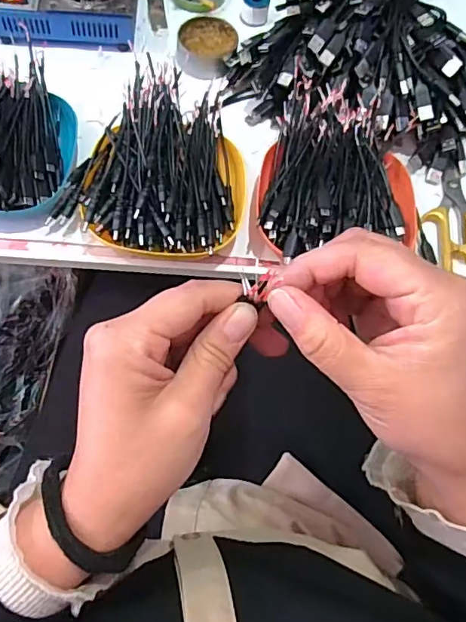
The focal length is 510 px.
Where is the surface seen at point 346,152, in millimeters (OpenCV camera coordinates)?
(96, -137, 448)

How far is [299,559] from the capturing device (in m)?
0.296

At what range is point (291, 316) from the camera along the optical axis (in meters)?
0.229

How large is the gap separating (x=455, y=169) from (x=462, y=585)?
0.375 metres

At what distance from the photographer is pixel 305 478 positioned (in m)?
0.438

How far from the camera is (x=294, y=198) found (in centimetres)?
42.3

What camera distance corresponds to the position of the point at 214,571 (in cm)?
27.0

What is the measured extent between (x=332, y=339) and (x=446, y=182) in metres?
0.357

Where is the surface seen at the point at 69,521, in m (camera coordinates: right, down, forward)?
(-0.072, 0.092, 0.223)

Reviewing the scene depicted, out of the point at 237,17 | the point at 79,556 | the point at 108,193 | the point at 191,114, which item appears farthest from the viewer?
the point at 237,17

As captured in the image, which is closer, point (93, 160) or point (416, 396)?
point (416, 396)

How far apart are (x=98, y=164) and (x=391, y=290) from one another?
0.976 ft

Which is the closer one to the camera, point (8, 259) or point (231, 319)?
point (231, 319)

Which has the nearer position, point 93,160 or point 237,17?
point 93,160

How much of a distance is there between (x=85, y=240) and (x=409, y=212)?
288 millimetres

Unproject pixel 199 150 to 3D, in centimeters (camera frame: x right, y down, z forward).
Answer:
(-3.1, -14.4, 45.0)

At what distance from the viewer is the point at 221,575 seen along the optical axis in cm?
26.8

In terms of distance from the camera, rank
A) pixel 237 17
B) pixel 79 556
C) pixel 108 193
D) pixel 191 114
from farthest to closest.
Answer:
1. pixel 237 17
2. pixel 191 114
3. pixel 108 193
4. pixel 79 556

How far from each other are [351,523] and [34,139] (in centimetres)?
41.8

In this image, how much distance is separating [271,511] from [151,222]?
0.248m

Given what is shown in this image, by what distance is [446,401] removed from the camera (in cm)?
22.3

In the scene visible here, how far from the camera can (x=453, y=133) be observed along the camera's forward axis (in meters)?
0.504

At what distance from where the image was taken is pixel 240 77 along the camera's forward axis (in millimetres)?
521
